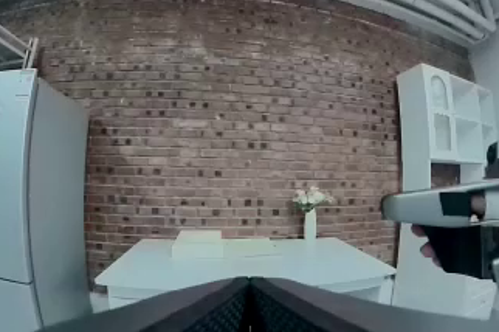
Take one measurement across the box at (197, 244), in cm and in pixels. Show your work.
Actual size ≈ 24.1 cm
Endpoints: (172, 244), (222, 244)
Size in pixels = 222 - 172 = 50 px
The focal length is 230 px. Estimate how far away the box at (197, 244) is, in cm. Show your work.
Depth = focal length * actual size / size in pixels = 230 * 24.1 / 50 = 110.9 cm
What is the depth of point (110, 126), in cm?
130.1
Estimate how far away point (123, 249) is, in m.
1.280
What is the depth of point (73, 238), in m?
1.053
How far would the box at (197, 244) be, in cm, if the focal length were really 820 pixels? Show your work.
Depth = focal length * actual size / size in pixels = 820 * 24.1 / 50 = 395.2 cm
